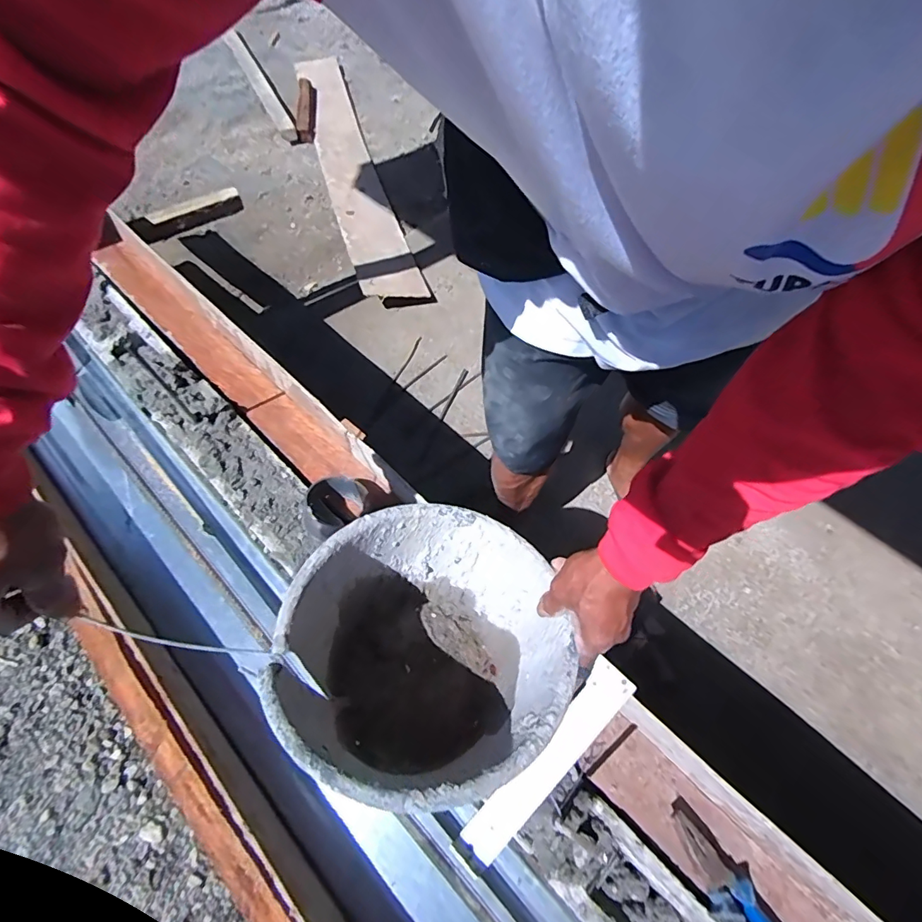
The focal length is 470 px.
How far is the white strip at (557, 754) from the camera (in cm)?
50.0
